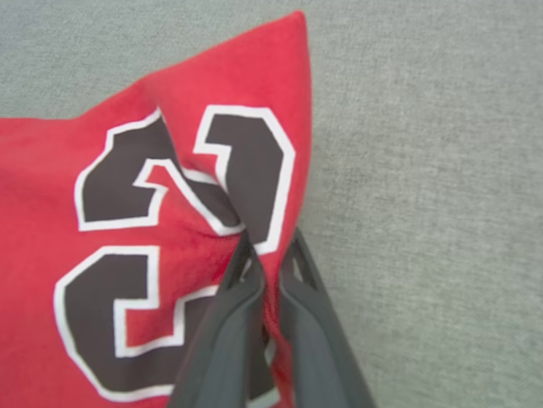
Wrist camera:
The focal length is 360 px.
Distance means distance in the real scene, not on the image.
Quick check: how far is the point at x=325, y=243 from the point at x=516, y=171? Close to 7.6 cm.
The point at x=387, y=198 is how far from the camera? I'd estimate 13.3 cm.
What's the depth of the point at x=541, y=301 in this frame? The point at x=541, y=301 sits about 10.8 cm away.
